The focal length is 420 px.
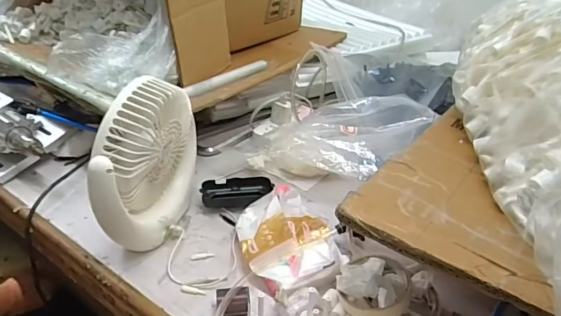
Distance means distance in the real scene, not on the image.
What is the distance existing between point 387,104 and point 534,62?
0.921 ft

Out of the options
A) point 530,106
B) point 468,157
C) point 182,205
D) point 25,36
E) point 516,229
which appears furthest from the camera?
point 25,36

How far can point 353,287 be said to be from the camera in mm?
472

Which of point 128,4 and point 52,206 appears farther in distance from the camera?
point 128,4

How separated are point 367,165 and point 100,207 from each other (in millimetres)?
376

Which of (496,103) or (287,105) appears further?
(287,105)

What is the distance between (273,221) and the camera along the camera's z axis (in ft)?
1.771

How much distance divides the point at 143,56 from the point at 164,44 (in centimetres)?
3.8

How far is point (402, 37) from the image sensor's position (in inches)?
41.55

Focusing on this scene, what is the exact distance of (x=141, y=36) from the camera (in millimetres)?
661

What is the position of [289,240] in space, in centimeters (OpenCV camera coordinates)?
(1.2, 11.1, 56.8)

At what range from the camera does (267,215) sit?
557mm

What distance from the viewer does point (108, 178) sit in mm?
459

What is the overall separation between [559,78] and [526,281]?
23.3cm

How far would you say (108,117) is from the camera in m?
0.470

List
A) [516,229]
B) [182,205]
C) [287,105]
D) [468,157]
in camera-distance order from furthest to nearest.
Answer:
[287,105]
[182,205]
[468,157]
[516,229]

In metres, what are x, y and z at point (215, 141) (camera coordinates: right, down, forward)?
(-0.127, -0.033, 0.822)

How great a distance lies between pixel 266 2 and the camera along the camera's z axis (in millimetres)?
909

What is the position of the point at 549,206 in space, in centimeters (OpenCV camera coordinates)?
(22.8, 4.1, 35.8)

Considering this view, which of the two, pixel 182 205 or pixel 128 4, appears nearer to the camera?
pixel 182 205

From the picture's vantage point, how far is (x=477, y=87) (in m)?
0.553

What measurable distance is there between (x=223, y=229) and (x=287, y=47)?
510 millimetres

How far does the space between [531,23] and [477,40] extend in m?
0.083
